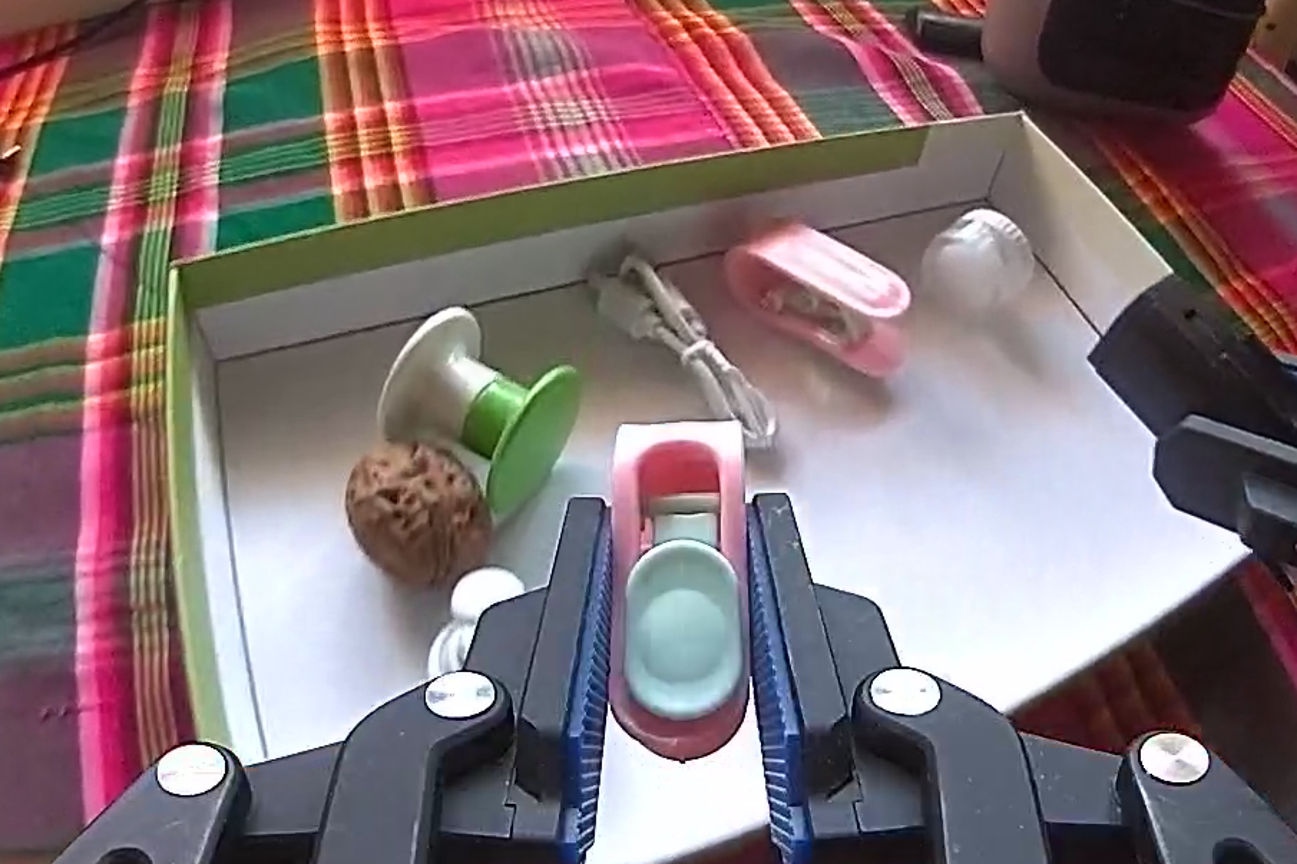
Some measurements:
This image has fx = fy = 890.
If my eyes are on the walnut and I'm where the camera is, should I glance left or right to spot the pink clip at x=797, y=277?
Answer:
right
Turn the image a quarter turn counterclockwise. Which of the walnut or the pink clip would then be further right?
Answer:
the walnut
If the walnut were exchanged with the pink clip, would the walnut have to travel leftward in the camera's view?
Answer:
no
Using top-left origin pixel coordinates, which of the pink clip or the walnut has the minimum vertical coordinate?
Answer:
the pink clip
